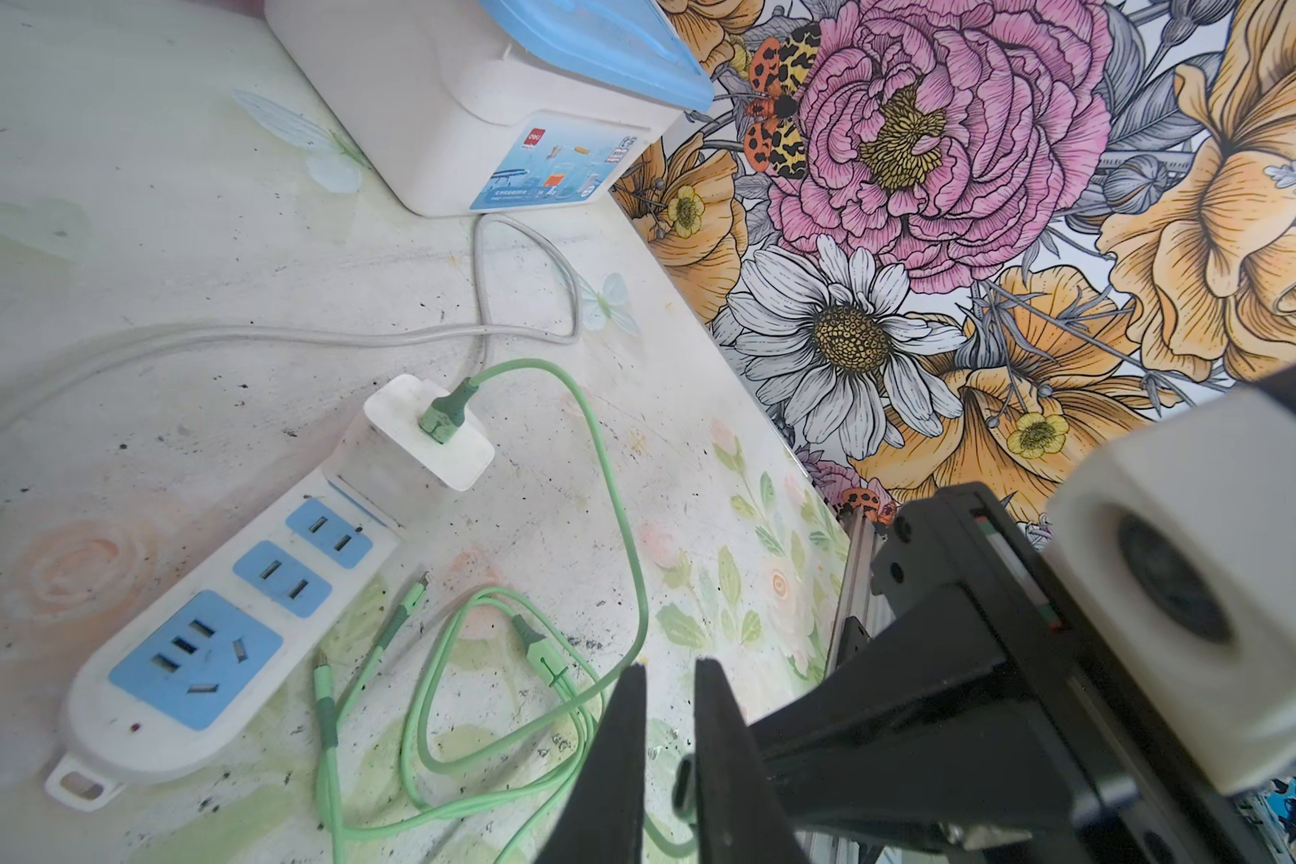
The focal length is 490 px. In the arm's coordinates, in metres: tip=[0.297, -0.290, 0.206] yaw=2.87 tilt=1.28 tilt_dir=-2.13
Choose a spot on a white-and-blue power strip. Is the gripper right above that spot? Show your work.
White-and-blue power strip: at (224, 621)
Where the gripper would land: (349, 782)
Gap right in the picture ≈ -0.069 m
Gap up in the picture ≈ 0.042 m
Picture right, in the arm's axes = (cos(yaw), sin(yaw)) = (cos(2.87), sin(2.87)) = (-0.963, 0.268)
Picture up, in the arm's axes = (-sin(yaw), cos(yaw)) = (-0.268, -0.963)
Move = gap right × picture right + gap up × picture up = -0.069 × (-0.963, 0.268) + 0.042 × (-0.268, -0.963) = (0.055, -0.059) m
New position = tip + move = (0.297, -0.290) + (0.055, -0.059) = (0.352, -0.349) m
Distance to move = √(0.055² + (-0.059)²) = 0.081 m
Lined up (within 0.02 m)? 0.081 ≥ 0.02, so no
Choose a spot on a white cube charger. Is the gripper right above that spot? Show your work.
White cube charger: at (418, 448)
Where the gripper would land: (349, 782)
Gap right in the picture ≈ -0.037 m (measured parallel to the ground, though from here the point appears right of the landing spot)
Gap up in the picture ≈ 0.107 m
Picture right, in the arm's axes = (cos(yaw), sin(yaw)) = (cos(2.87), sin(2.87)) = (-0.963, 0.268)
Picture up, in the arm's axes = (-sin(yaw), cos(yaw)) = (-0.268, -0.963)
Move = gap right × picture right + gap up × picture up = -0.037 × (-0.963, 0.268) + 0.107 × (-0.268, -0.963) = (0.007, -0.113) m
New position = tip + move = (0.297, -0.290) + (0.007, -0.113) = (0.304, -0.403) m
Distance to move = √(0.007² + (-0.113)²) = 0.113 m
Lined up (within 0.02 m)? 0.113 ≥ 0.02, so no
